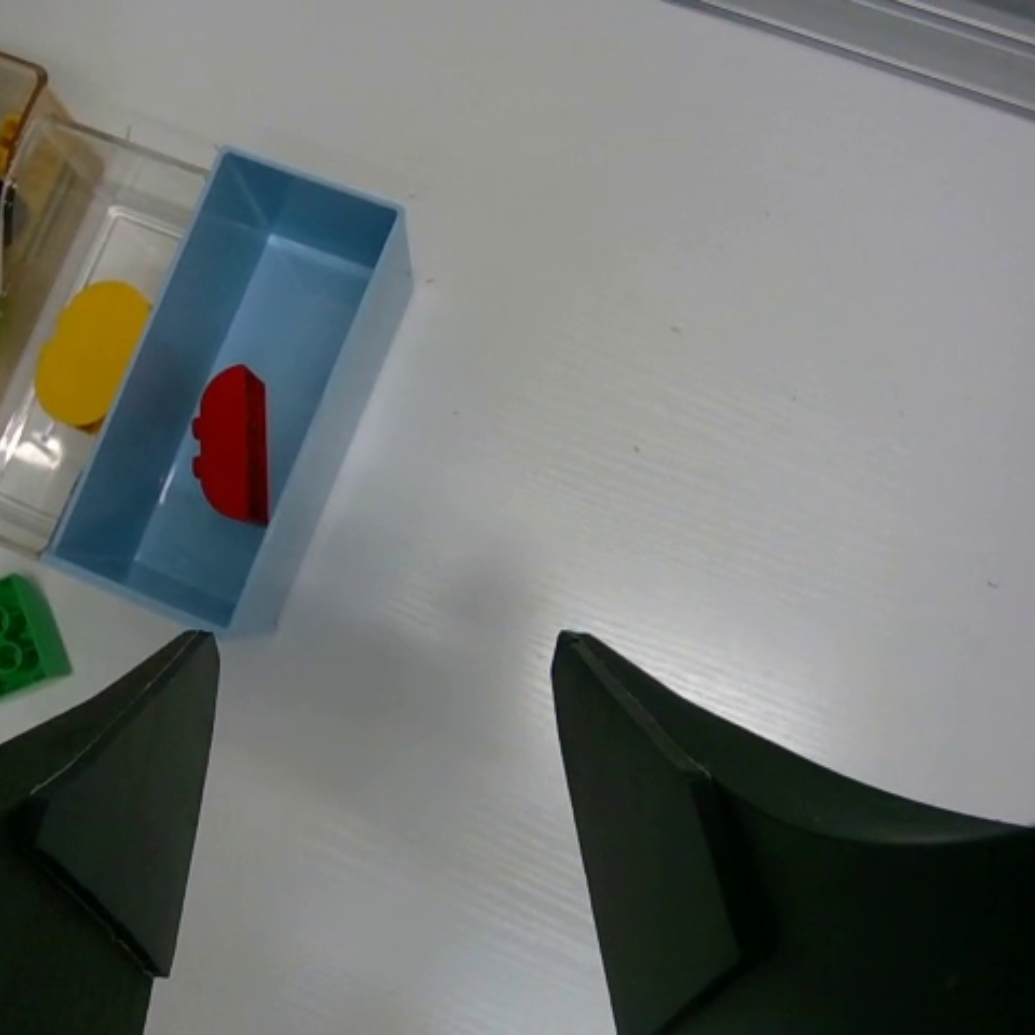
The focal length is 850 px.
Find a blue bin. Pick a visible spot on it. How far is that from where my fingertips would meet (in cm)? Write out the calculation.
Where the fingertips would meet: at (383, 651), depth ≈ 14.9 cm
Blue bin: at (290, 279), depth ≈ 37.5 cm
Ahead = object depth − fingertip depth = 37.5 − 14.9 = 22.6 cm
Right of the fingertips ≈ -4.6 cm
Down from the fingertips ≈ -13.2 cm
Distance = √(ahead² + right² + down²) = √(22.6² + (-4.6)² + (-13.2)²) = 26.6 cm
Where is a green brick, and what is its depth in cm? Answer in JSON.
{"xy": [7, 630], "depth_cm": 35.3}
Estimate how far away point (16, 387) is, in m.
0.385
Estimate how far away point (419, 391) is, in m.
0.369
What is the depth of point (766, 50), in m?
0.373
